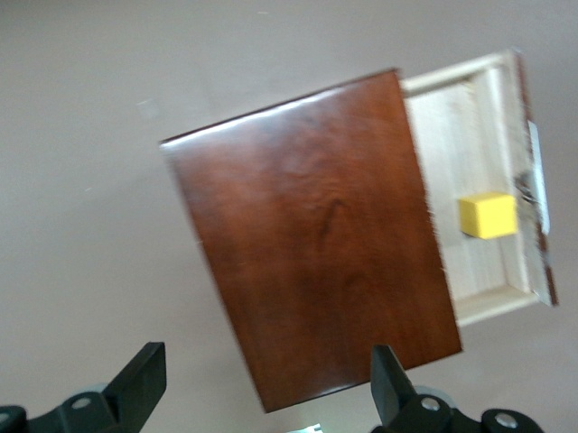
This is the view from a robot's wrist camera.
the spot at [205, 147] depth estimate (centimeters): 36.1
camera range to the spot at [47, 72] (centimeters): 52.9
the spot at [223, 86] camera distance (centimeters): 54.7
